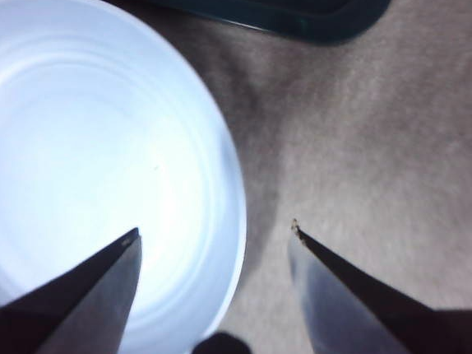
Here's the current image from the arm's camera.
How much reach is still needed along the approach axis to get level with the plate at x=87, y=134? No need to be exact. Say it as you would aloud.
Seven centimetres.
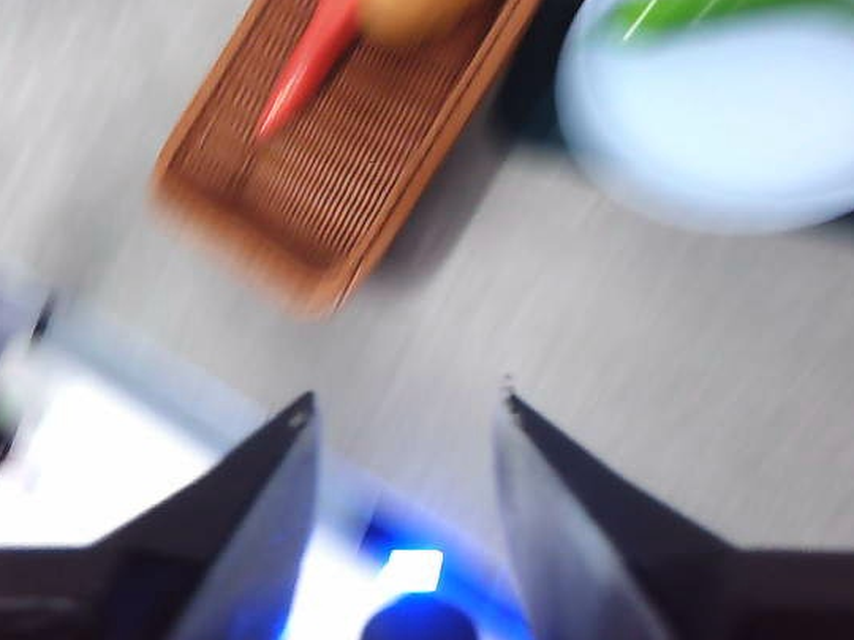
How much reach is still needed along the approach axis to get level with the orange-red carrot? No need to be exact. Say it as you would aloud.
Thirty-nine centimetres.
